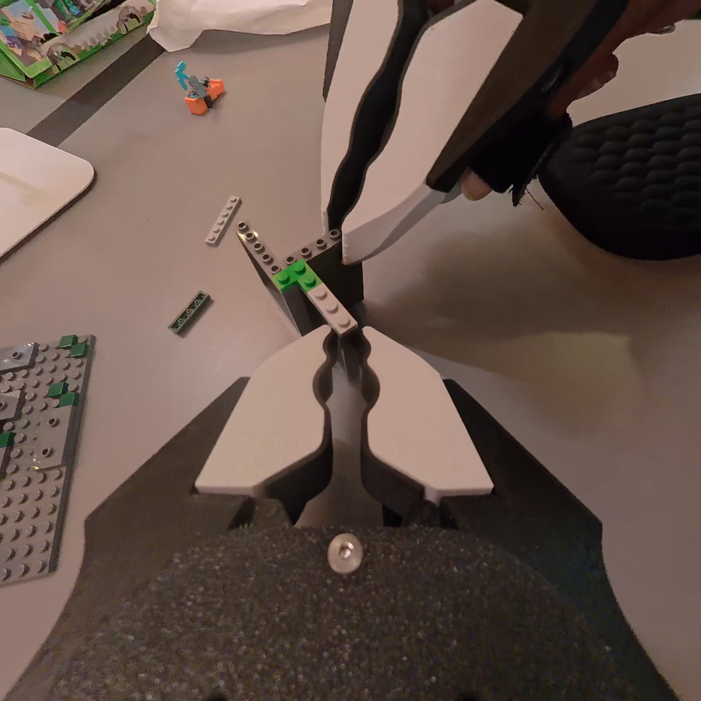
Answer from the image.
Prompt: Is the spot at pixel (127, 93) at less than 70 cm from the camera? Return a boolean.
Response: true

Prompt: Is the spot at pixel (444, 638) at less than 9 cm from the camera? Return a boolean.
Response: true

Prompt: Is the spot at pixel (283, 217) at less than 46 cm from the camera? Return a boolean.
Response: true

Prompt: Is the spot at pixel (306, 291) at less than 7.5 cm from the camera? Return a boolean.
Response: false

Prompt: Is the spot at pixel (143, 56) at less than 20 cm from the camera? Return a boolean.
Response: false

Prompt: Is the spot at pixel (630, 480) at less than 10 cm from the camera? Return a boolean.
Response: false

